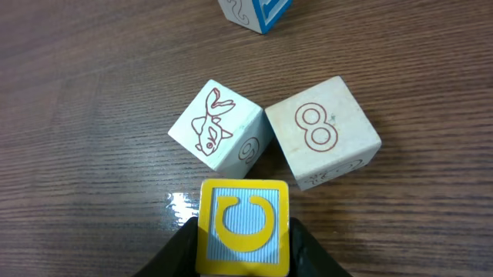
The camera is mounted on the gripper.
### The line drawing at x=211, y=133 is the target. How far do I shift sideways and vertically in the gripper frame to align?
Left: 1.3 cm; up: 3.2 cm

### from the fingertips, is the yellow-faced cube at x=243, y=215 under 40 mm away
Yes

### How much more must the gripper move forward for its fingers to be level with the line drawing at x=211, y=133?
Around 1.8 cm

